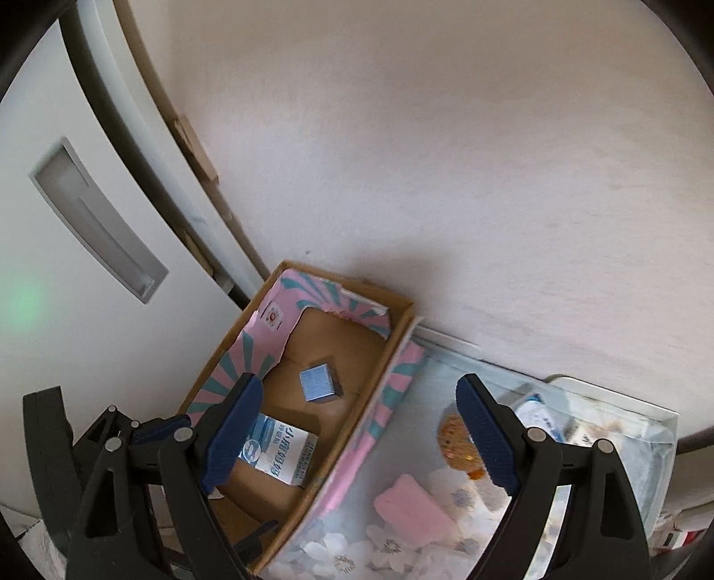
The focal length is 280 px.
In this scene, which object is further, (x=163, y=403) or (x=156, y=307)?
(x=163, y=403)

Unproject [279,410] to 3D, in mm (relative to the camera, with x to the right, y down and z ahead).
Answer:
(-94, 127, 306)

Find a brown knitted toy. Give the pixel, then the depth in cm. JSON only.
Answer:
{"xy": [453, 439], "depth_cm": 24.0}

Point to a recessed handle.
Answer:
(98, 223)

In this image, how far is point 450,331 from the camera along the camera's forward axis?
26.9 cm

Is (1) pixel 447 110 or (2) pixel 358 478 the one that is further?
(2) pixel 358 478

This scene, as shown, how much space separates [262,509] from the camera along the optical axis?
24.1 cm

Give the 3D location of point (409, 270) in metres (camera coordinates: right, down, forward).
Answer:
(0.043, -0.029, 0.222)

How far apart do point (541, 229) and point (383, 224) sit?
109 millimetres

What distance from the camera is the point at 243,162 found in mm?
195

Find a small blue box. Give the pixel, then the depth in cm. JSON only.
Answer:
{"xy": [318, 383], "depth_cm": 29.8}

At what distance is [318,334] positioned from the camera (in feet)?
1.13

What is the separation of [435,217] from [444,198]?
0.057 ft

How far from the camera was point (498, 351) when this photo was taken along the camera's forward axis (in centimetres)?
25.4

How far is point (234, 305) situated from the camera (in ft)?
1.18

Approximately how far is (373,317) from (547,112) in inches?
9.46

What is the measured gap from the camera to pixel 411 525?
8.04 inches

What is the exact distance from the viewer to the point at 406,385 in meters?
0.28

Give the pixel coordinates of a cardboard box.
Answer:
[379, 357]

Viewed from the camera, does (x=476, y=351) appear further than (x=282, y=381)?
No

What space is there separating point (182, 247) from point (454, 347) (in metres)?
0.33
